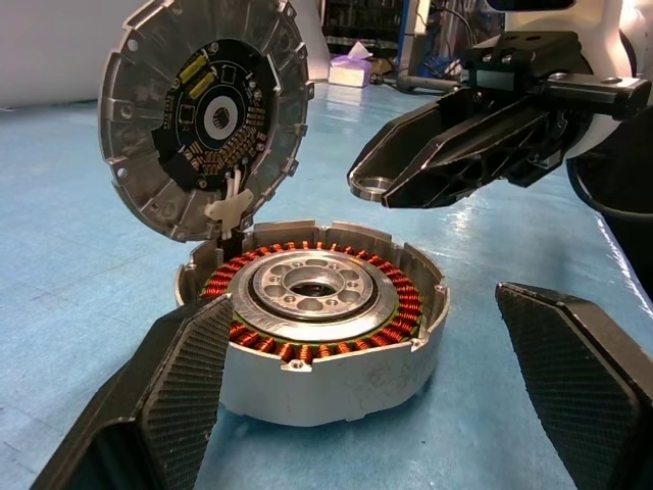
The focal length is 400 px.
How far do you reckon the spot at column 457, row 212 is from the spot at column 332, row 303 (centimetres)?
Somewhere around 19.5 centimetres.

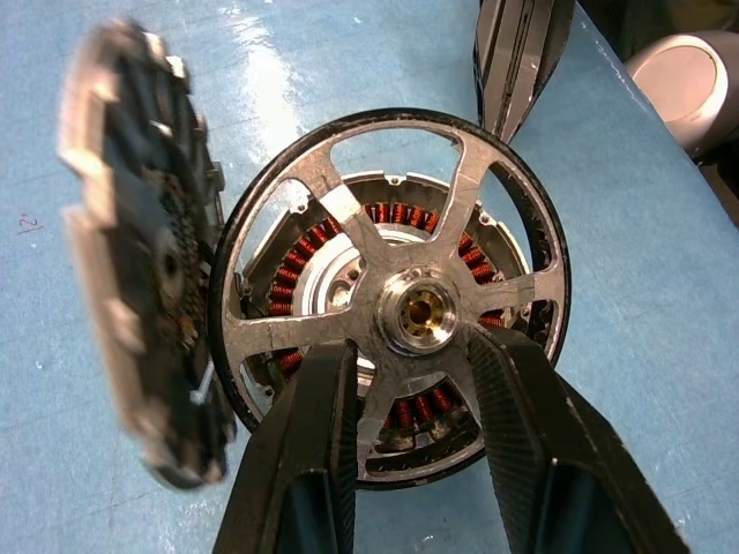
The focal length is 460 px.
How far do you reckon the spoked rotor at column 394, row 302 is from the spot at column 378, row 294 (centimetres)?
Somewhere around 0.5 centimetres.

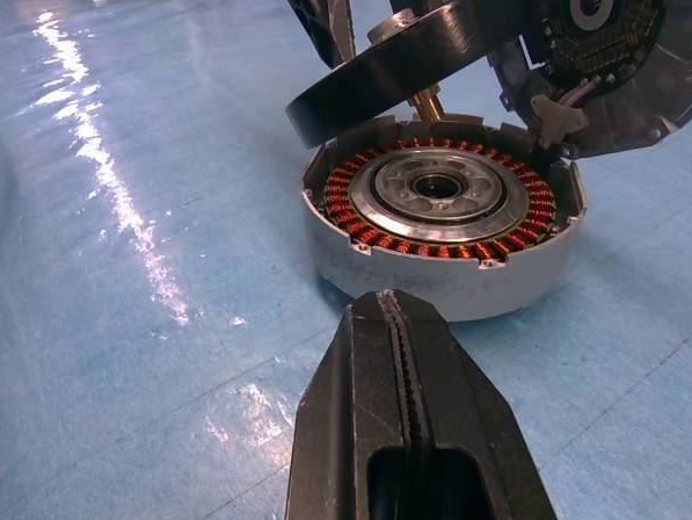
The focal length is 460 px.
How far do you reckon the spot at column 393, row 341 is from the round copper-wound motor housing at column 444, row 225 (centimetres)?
Somewhere around 7.8 centimetres.

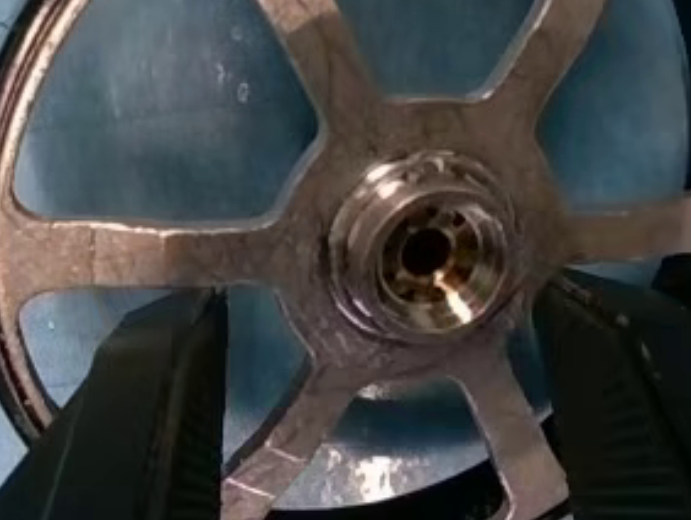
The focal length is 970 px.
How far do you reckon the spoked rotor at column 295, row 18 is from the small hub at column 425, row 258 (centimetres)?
Somewhere around 2.8 centimetres.

